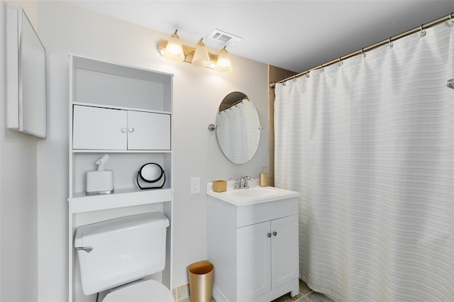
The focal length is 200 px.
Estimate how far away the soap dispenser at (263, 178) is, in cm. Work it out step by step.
Endpoints: (263, 166), (263, 187)
True span ≈ 20.8 cm
Apparent span = 187 − 166 = 21 px
Distance = focal length × true span / apparent span = 200 × 20.8 / 21 = 198.1 cm
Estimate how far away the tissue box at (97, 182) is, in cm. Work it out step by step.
Endpoints: (85, 182), (113, 182)
True span ≈ 17.1 cm
Apparent span = 113 − 85 = 28 px
Distance = focal length × true span / apparent span = 200 × 17.1 / 28 = 122.1 cm
